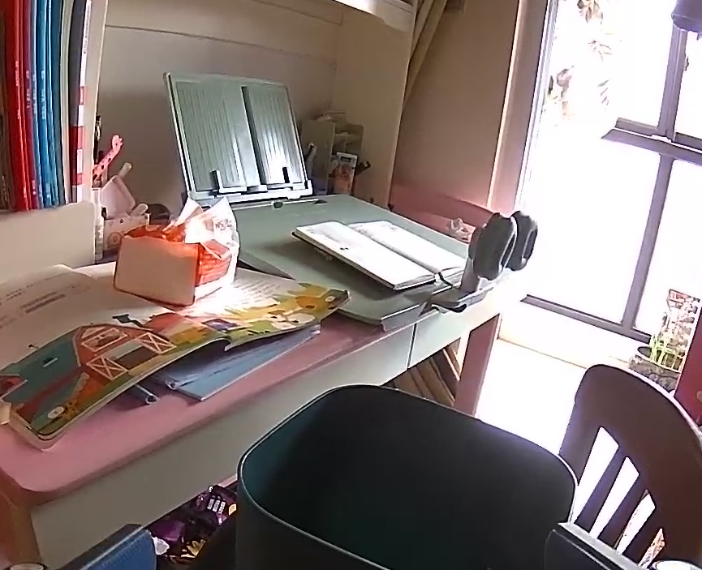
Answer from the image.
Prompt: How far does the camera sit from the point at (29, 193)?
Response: roughly 62.4 cm

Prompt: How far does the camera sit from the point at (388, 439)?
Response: roughly 53.0 cm

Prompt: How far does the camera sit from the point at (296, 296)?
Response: roughly 66.7 cm

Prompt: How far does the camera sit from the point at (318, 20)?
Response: roughly 127.3 cm

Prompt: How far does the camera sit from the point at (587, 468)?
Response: roughly 63.7 cm

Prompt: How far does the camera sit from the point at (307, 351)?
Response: roughly 58.5 cm

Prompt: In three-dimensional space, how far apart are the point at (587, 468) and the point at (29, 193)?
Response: roughly 71.3 cm

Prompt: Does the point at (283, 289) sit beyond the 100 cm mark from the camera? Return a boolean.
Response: false

